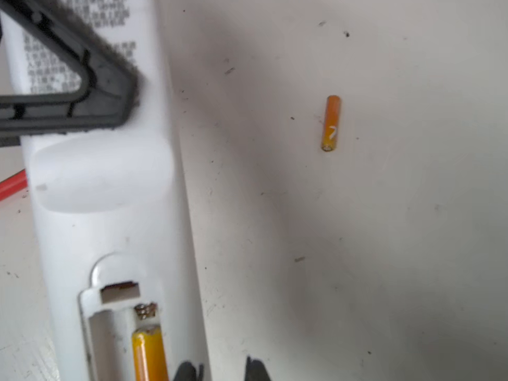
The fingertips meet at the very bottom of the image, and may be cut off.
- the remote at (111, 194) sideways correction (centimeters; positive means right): -3.2
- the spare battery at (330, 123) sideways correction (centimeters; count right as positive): +8.8
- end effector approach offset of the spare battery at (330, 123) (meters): 0.198
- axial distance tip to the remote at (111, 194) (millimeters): 33
